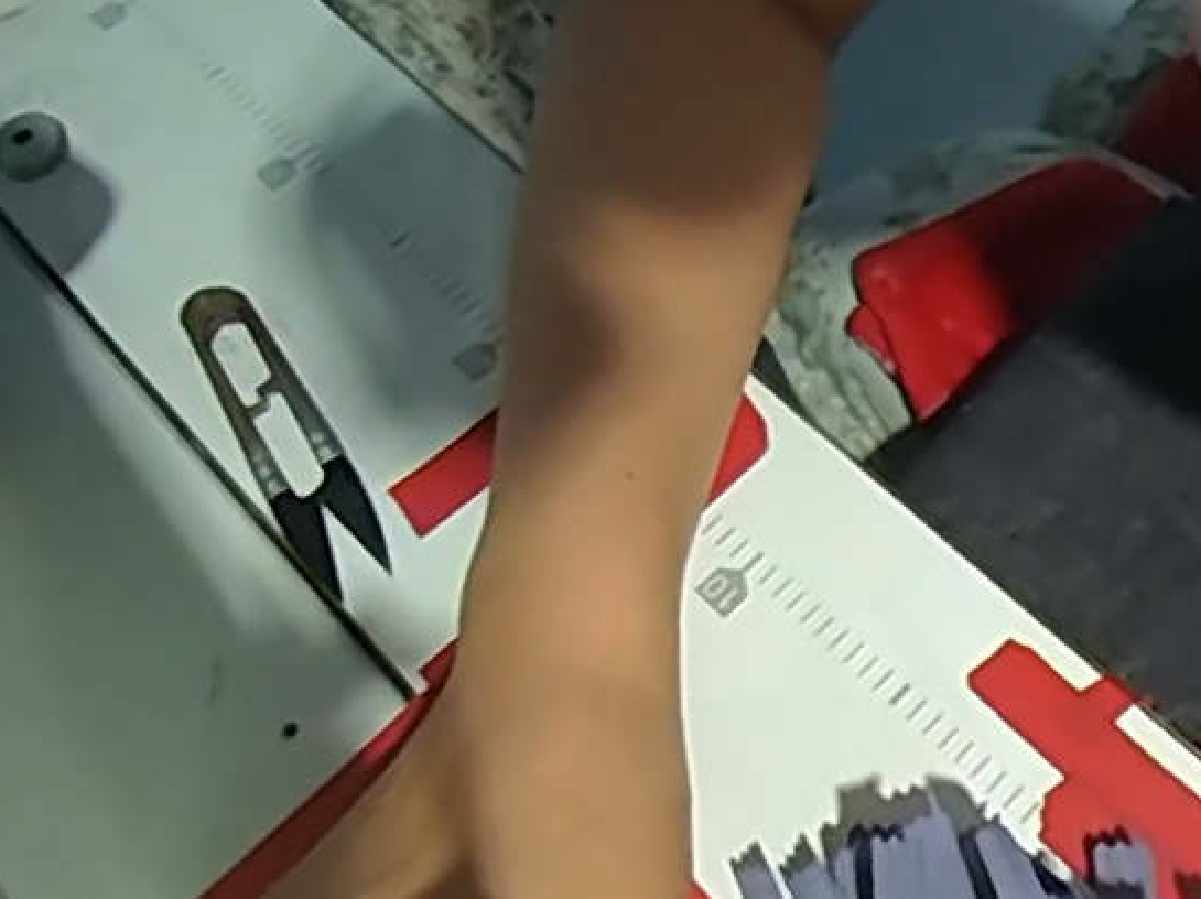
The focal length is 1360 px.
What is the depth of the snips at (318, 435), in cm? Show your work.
Endpoints: (189, 296), (342, 600)
True size ≈ 9.2 cm
Apparent size = sqrt((342 - 189)^2 + (600 - 296)^2) = 340 px
Depth = focal length * true size / apparent size = 1360 * 9.2 / 340 = 36.8 cm
